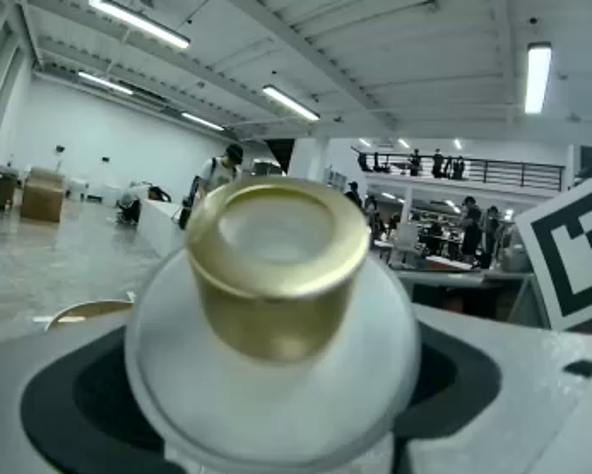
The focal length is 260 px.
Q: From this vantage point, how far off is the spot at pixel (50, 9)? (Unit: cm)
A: That's 150.2cm.
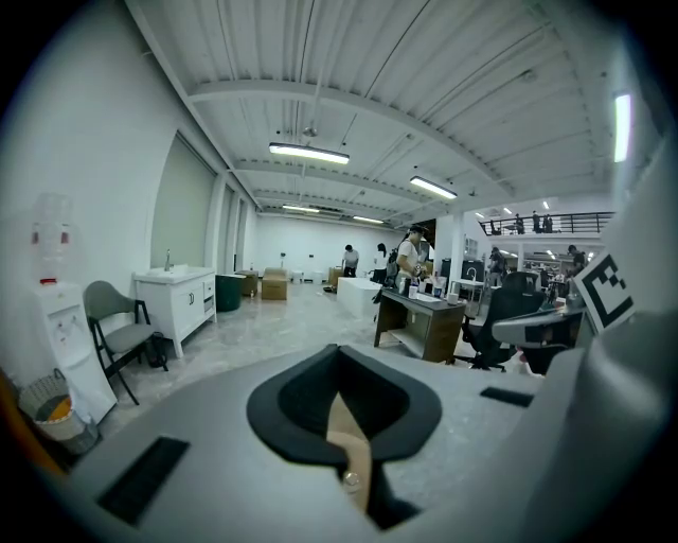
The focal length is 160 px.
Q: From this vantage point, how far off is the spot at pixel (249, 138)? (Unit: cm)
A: That's 199.5cm.
